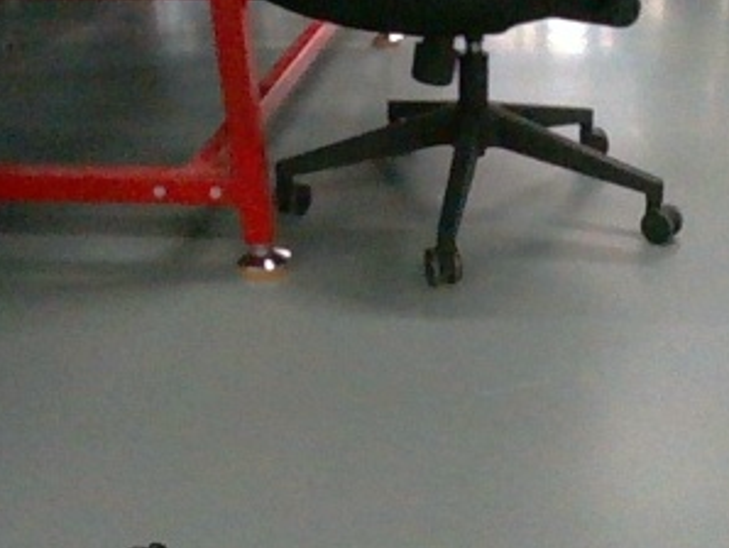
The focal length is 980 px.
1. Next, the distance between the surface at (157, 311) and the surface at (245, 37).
0.38 m
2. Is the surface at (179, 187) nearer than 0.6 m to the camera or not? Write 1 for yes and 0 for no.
0
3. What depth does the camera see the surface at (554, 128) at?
1.96 m
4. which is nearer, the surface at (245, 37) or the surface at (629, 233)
the surface at (245, 37)
